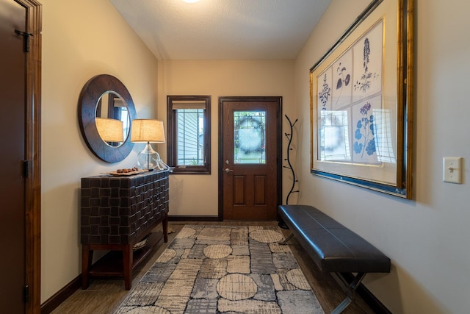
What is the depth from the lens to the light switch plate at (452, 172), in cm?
95.9
